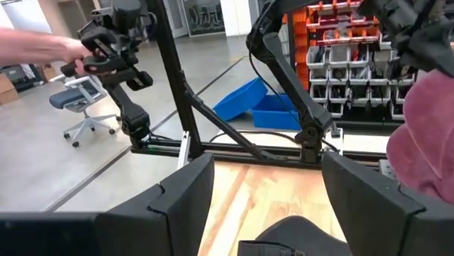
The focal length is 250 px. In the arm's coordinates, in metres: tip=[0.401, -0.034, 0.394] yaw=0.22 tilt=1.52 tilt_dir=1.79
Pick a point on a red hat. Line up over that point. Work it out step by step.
Red hat: at (445, 146)
Where the gripper would land: below the image
Error right in the image ≈ 0.247 m
Error up in the image ≈ 0.192 m
Image right, in the arm's axes = (cos(yaw), sin(yaw)) = (cos(0.22), sin(0.22)) = (0.976, 0.218)
Image up, in the arm's axes = (-sin(yaw), cos(yaw)) = (-0.218, 0.976)
Move = error right × image right + error up × image up = 0.247 × (0.976, 0.218) + 0.192 × (-0.218, 0.976) = (0.199, 0.241) m
Target = tip + move = (0.401, -0.034) + (0.199, 0.241) = (0.600, 0.207) m
Length of the move = √(0.199² + 0.241²) = 0.313 m
Already lined up (within 0.02 m)? 0.313 ≥ 0.02, so no
